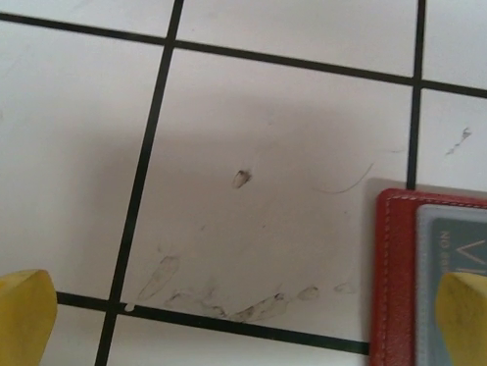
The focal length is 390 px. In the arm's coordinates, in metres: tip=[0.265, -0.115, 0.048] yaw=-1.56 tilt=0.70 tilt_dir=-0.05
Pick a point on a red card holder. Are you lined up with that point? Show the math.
Red card holder: at (391, 362)
Going straight down, the gripper lands at: (237, 275)
Offset right in the picture ≈ 0.052 m
Offset up in the picture ≈ -0.027 m
Picture right, in the arm's axes = (cos(yaw), sin(yaw)) = (cos(-1.56), sin(-1.56)) = (0.011, -1.000)
Picture up, in the arm's axes = (-sin(yaw), cos(yaw)) = (1.000, 0.011)
Move = offset right × picture right + offset up × picture up = 0.052 × (0.011, -1.000) + (-0.027) × (1.000, 0.011) = (-0.026, -0.052) m
Goal = tip + move = (0.265, -0.115) + (-0.026, -0.052) = (0.239, -0.167) m
Distance to move = √((-0.026)² + (-0.052)²) = 0.058 m
Lined up (within 0.02 m)? 0.058 ≥ 0.02, so no
